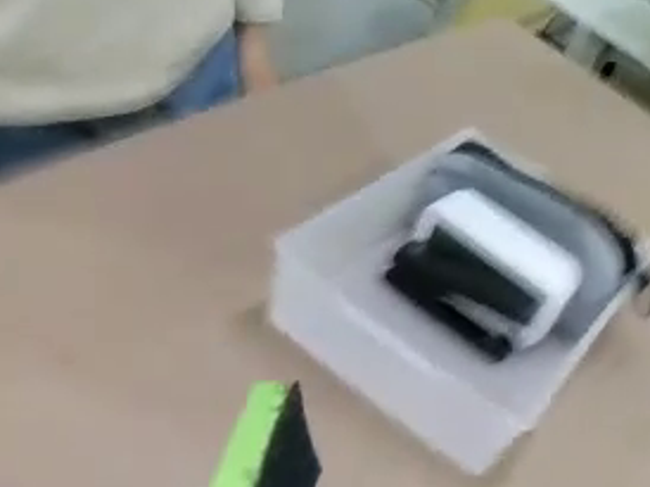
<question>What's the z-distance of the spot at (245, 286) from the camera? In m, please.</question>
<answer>Looks like 0.660 m.</answer>
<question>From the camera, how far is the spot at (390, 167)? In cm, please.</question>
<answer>Roughly 82.9 cm from the viewpoint.</answer>
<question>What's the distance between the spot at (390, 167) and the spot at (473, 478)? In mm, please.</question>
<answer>Looks like 347 mm.</answer>
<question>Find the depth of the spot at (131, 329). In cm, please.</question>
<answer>Close to 59.5 cm.</answer>
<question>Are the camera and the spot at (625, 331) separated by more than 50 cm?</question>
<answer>Yes.</answer>
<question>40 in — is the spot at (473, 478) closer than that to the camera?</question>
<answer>Yes.</answer>
